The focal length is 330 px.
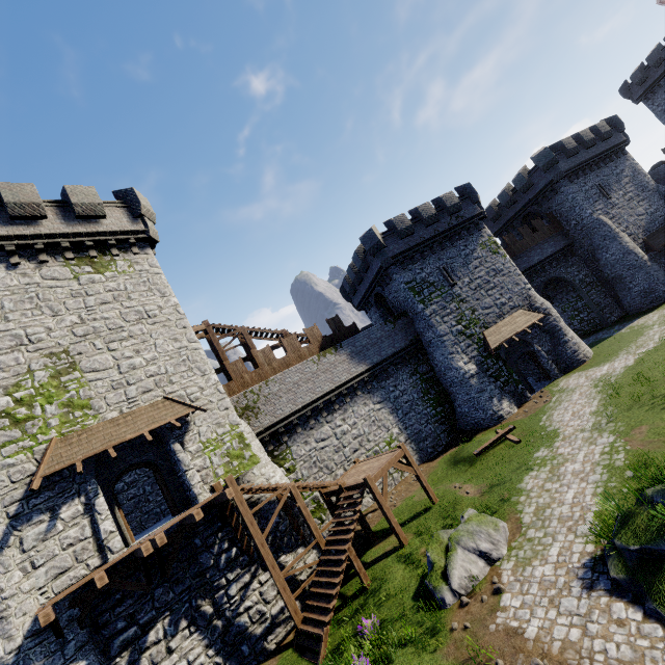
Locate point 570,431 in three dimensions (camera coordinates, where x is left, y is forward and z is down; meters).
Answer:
(-11.73, 16.36, 4.88)

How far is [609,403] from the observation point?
663 inches

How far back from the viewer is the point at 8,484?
11.6 metres

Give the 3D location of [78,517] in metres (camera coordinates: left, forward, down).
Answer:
(9.26, 12.12, 6.76)

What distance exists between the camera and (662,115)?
44469mm

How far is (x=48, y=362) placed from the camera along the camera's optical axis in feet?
45.5

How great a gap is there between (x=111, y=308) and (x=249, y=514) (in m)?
11.7

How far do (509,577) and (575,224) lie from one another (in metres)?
33.5

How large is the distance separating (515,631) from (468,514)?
4.35m

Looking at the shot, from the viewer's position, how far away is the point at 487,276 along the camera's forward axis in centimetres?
2709

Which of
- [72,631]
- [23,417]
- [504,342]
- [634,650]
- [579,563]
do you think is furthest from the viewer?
[504,342]

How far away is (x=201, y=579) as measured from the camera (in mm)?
13500

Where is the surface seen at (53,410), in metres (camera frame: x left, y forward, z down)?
(11.07, 13.20, 3.11)

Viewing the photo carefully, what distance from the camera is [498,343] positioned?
2458cm

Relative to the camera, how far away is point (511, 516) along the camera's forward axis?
499 inches

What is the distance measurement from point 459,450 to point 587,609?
46.8ft

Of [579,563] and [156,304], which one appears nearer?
[579,563]

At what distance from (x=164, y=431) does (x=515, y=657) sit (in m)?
14.2

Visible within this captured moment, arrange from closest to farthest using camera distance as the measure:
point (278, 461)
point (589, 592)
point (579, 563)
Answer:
point (589, 592) → point (579, 563) → point (278, 461)

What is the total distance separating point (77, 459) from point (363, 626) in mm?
11753

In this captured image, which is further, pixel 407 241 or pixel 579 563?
pixel 407 241

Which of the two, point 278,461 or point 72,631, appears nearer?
point 72,631

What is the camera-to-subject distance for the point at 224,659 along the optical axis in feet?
40.5
